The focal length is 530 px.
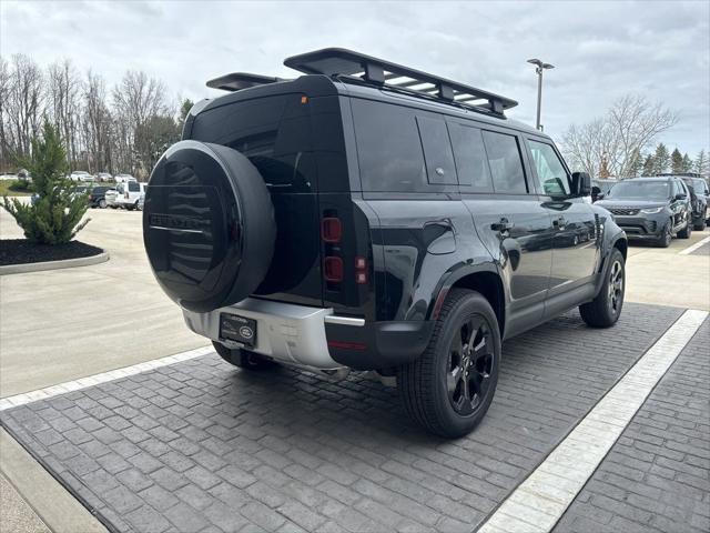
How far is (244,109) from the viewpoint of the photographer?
320cm

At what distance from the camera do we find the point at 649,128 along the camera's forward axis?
44875 mm

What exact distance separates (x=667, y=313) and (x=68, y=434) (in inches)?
256

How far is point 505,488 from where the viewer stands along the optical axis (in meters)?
2.66

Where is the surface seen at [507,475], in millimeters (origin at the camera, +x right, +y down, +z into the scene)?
(802, 1099, 2775)

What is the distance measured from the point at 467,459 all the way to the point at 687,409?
5.84 ft

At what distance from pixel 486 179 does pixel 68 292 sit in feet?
21.0

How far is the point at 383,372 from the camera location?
121 inches

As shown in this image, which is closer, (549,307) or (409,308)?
(409,308)

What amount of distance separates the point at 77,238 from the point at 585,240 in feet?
46.8

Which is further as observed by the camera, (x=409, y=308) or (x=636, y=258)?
(x=636, y=258)

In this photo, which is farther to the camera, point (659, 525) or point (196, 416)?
point (196, 416)

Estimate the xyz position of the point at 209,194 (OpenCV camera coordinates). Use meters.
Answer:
(-0.76, -0.38, 2.77)

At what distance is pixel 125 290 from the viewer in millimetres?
7797

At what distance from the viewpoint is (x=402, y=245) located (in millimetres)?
2795

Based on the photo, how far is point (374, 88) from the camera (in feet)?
10.1

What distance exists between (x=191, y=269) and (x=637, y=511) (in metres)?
2.53

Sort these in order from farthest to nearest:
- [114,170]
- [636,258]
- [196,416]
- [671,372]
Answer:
[114,170] → [636,258] → [671,372] → [196,416]

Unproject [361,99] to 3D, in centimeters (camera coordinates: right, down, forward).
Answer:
(3, -92, 290)

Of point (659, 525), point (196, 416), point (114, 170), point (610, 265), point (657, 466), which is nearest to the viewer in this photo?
point (659, 525)

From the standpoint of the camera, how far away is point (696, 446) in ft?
10.2

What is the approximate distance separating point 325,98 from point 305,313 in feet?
3.77

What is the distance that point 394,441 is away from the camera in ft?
10.5
